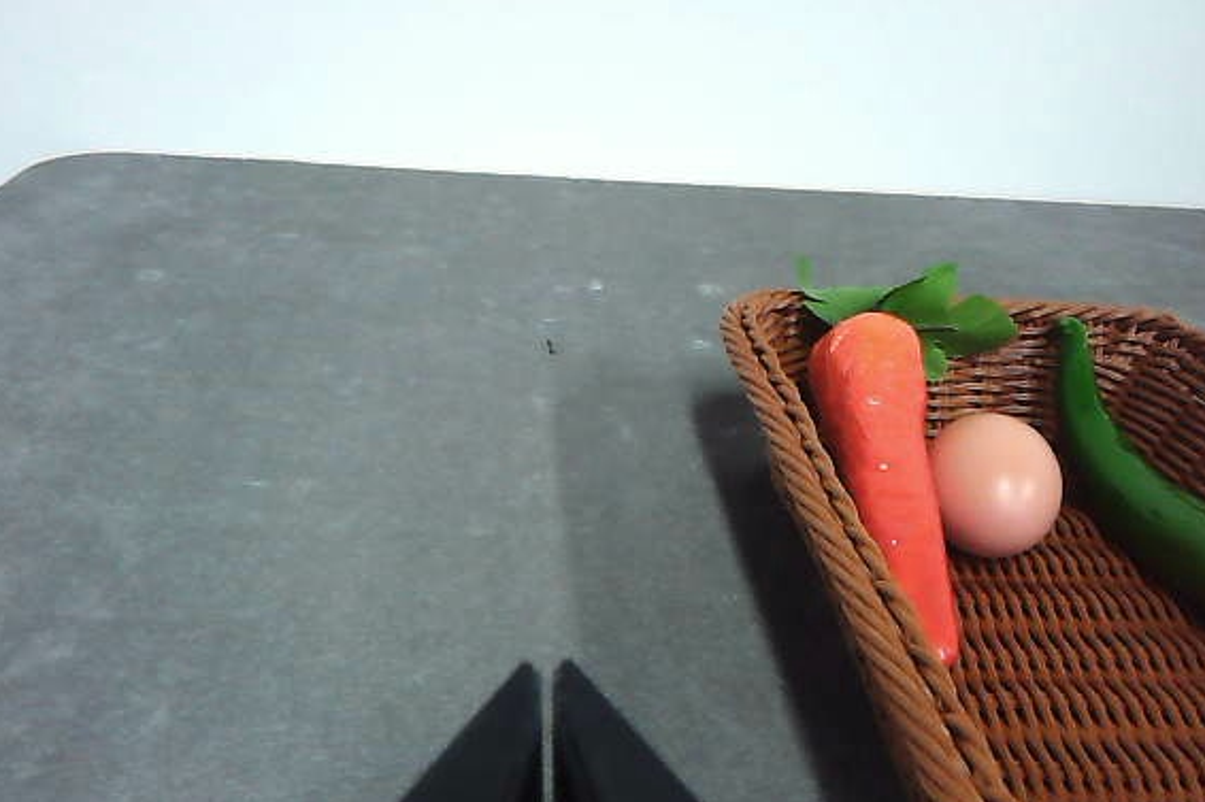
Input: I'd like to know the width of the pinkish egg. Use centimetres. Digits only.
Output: 4
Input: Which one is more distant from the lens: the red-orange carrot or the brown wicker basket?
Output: red-orange carrot
